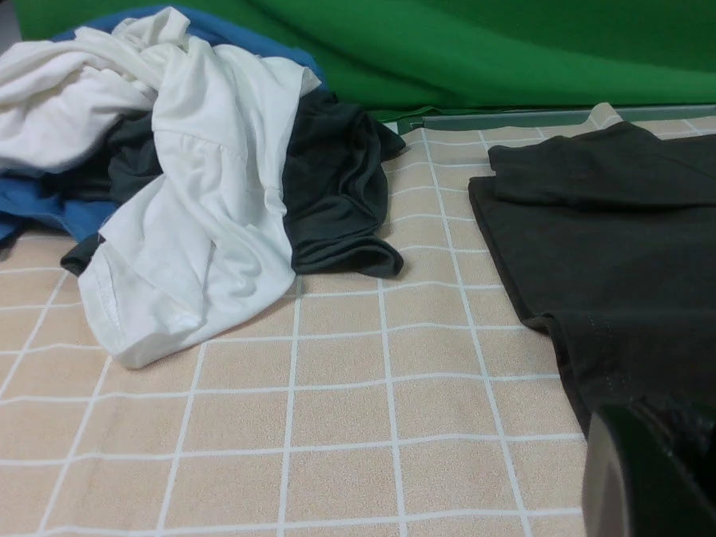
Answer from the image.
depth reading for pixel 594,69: 62.6 cm
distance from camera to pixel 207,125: 46.9 cm
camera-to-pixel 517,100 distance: 63.7 cm
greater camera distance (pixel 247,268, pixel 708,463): pixel 247,268
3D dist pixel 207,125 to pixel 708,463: 41.7 cm
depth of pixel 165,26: 54.7 cm
